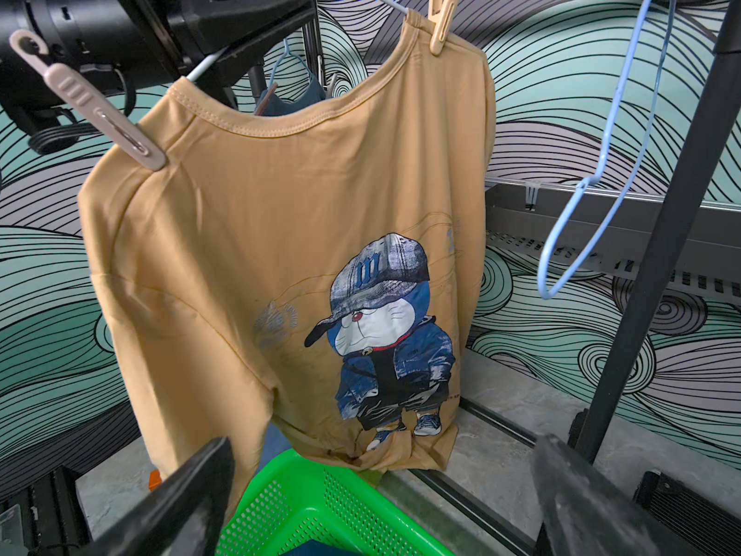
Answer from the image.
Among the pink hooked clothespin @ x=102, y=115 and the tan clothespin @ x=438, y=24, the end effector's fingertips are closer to the pink hooked clothespin.
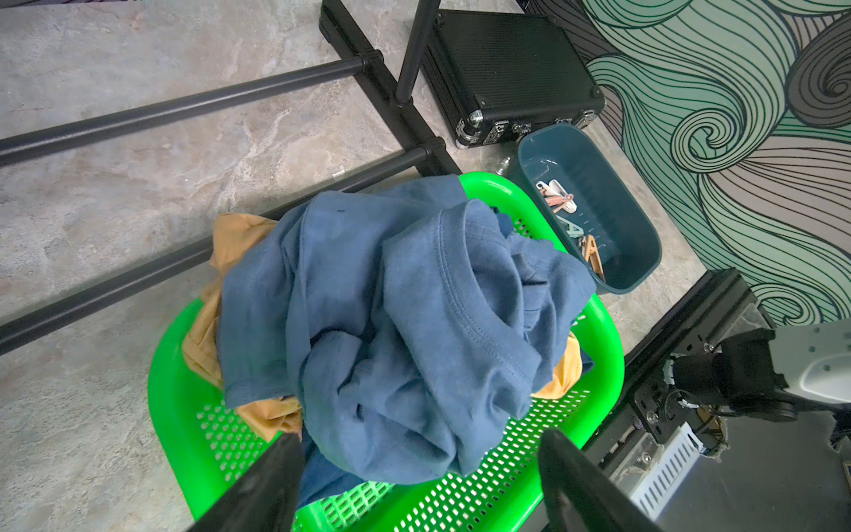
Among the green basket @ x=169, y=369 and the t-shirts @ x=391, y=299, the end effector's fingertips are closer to the t-shirts.
